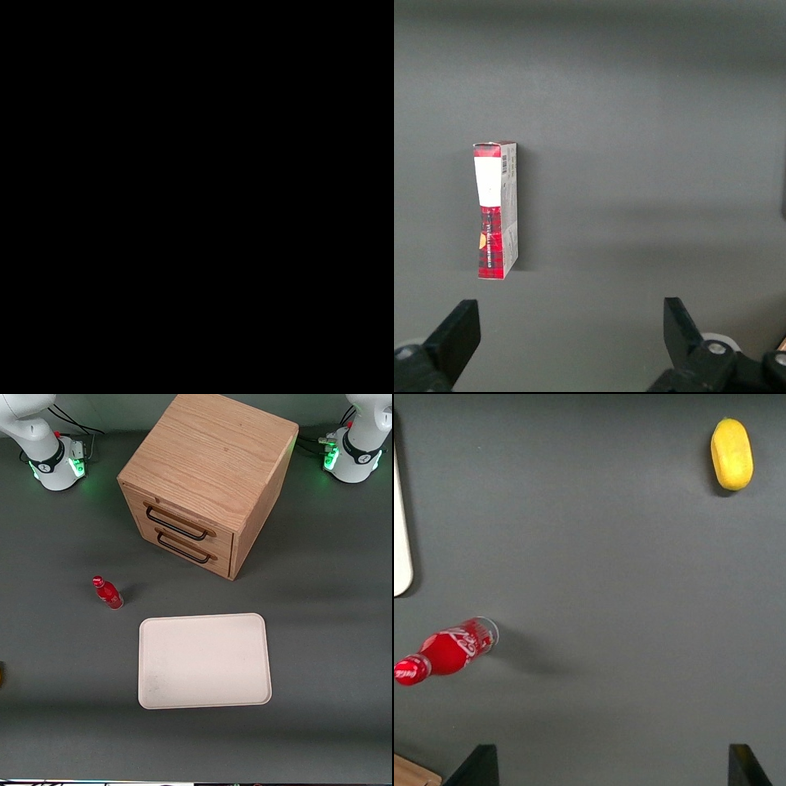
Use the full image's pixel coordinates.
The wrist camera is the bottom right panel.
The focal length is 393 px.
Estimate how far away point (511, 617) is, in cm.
55.0
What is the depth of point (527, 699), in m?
0.569
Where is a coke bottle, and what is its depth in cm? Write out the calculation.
Pixel: (445, 653)
Edges: (436, 632), (456, 672)
Span in pixels = sqrt((456 - 436)^2 + (672 - 632)^2) = 45 px
Real span: about 5.2 cm
Depth = focal length * real span / span in pixels = 393 * 5.2 / 45 = 45.4 cm
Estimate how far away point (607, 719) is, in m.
0.574
